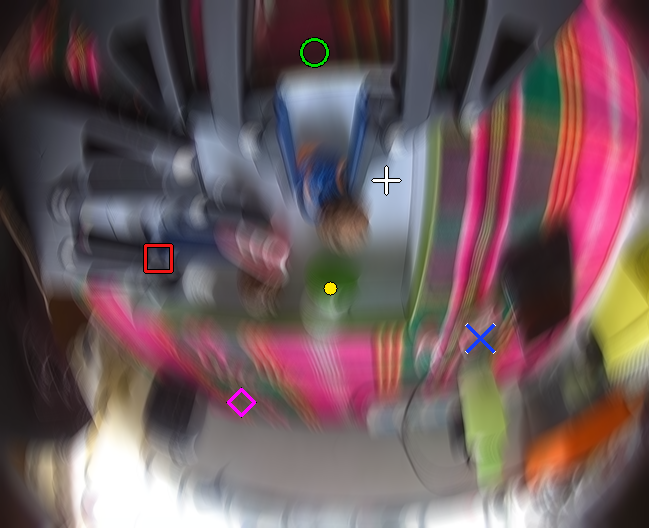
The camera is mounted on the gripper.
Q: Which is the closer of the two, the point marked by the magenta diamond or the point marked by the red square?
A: The point marked by the red square.
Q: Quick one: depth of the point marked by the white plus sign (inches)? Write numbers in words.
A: Five inches.
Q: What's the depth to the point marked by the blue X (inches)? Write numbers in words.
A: Seven inches.
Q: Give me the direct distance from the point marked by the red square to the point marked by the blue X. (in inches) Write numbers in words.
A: Ten inches.
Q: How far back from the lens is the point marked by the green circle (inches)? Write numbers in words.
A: Four inches.
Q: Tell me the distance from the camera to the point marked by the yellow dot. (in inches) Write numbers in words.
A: Six inches.
